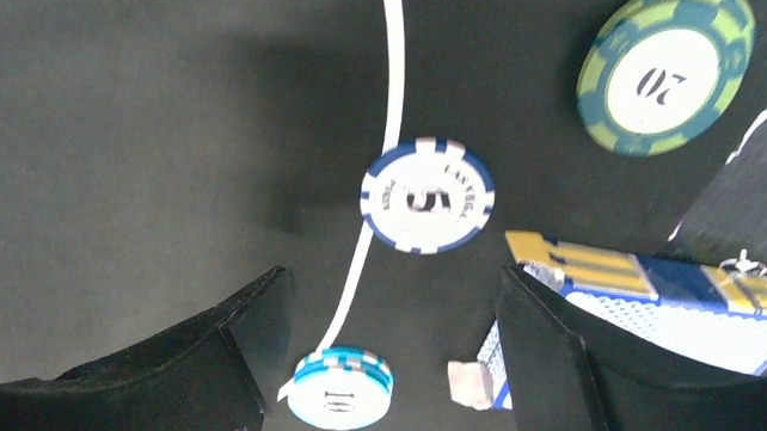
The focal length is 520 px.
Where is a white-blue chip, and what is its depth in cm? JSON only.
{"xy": [427, 185], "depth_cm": 15.1}
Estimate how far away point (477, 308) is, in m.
0.19
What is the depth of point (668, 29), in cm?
11.9
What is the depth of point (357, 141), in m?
0.15
